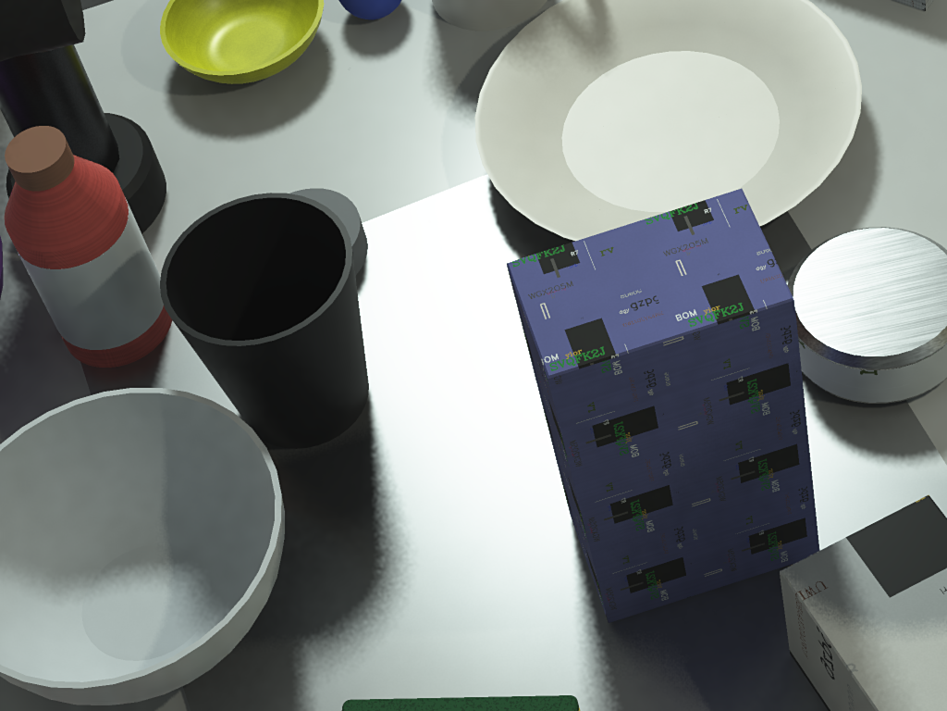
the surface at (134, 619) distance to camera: 105.4 centimeters.
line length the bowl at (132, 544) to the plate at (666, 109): 36.1 centimeters.
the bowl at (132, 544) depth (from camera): 108.0 centimeters.
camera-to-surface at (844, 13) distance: 122.0 centimeters.
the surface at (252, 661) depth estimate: 103.4 centimeters.
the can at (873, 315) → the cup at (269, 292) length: 29.2 centimeters.
